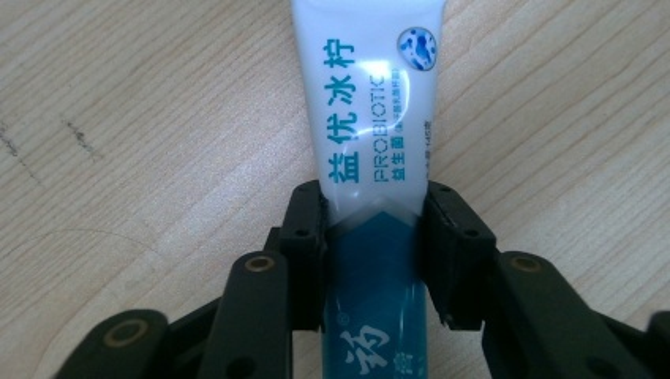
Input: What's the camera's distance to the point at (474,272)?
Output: It's roughly 0.070 metres from the lens.
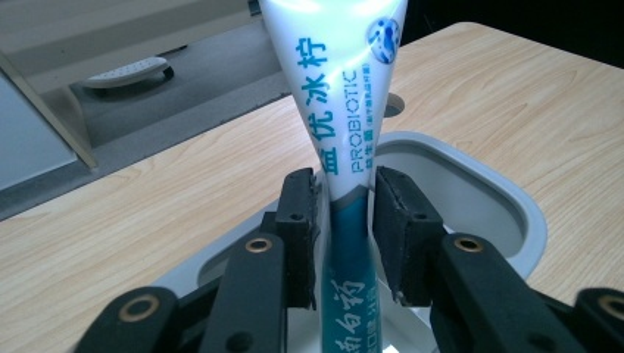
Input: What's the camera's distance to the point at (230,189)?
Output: It's roughly 0.286 metres from the lens.
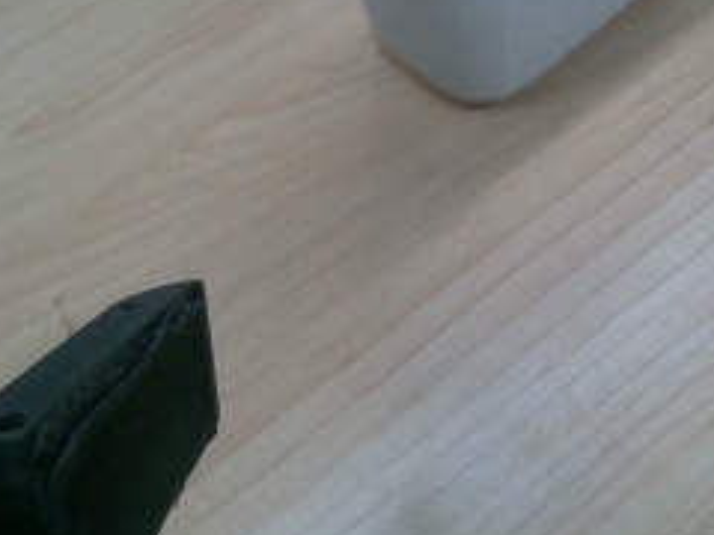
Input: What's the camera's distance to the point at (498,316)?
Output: It's roughly 0.178 metres from the lens.
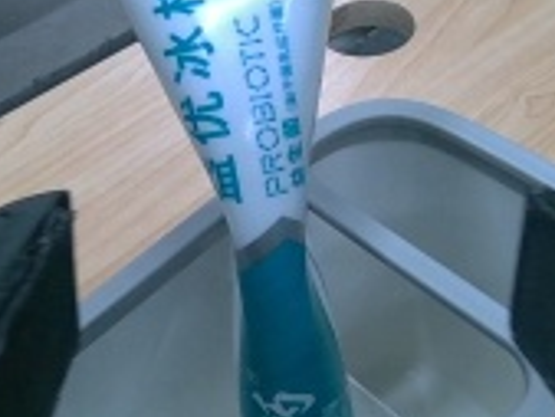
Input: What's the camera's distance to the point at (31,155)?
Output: It's roughly 0.338 metres from the lens.
